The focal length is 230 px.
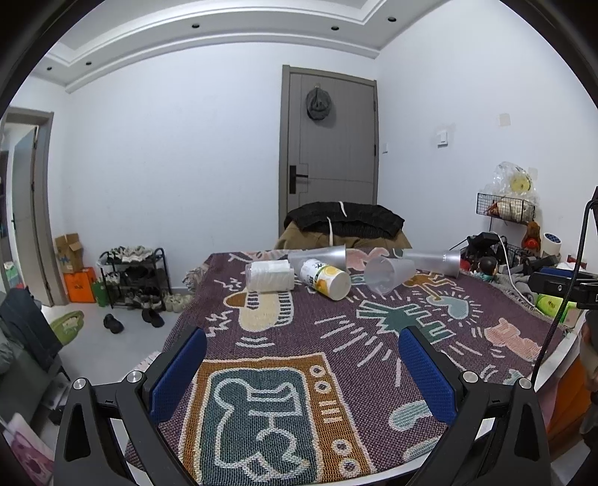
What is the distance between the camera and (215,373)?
262 millimetres

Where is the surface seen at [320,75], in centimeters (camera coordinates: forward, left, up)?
(153.7, -17.0, 161.0)

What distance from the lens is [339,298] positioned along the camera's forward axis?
0.477m

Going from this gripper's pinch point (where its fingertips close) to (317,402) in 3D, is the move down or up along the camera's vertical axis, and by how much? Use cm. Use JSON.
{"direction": "down", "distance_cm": 13.0}

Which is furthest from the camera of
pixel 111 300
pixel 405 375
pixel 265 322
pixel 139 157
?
pixel 111 300

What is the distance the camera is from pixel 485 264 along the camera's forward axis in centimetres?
53.0

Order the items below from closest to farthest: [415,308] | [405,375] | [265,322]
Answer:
[405,375]
[265,322]
[415,308]

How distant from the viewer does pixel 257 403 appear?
22.3cm

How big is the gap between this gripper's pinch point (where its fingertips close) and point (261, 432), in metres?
0.160

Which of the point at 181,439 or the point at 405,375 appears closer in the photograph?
the point at 181,439

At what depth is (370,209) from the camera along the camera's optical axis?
935 mm

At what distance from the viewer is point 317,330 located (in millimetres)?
375

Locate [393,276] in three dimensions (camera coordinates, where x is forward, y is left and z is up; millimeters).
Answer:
(467, -199, -36)

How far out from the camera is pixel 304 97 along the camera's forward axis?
5.217 feet

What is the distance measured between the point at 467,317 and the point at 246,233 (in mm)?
1737

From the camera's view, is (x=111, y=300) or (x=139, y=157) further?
(x=111, y=300)

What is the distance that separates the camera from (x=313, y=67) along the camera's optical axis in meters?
1.500

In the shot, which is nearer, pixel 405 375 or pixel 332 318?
pixel 405 375

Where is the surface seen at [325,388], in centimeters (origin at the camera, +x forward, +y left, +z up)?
(24.9, -3.0, -15.8)

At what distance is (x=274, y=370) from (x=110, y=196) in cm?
219.2

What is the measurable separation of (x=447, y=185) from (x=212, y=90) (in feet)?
6.230

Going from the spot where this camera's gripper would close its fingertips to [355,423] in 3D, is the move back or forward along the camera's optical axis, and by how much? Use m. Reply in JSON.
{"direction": "forward", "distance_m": 0.068}

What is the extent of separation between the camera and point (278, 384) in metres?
0.257

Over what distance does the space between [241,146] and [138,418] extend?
1.912 m

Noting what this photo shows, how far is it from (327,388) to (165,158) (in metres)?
1.989

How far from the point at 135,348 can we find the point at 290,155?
6.178ft

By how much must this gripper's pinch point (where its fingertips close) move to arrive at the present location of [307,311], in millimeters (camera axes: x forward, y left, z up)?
(304, -12, -64)
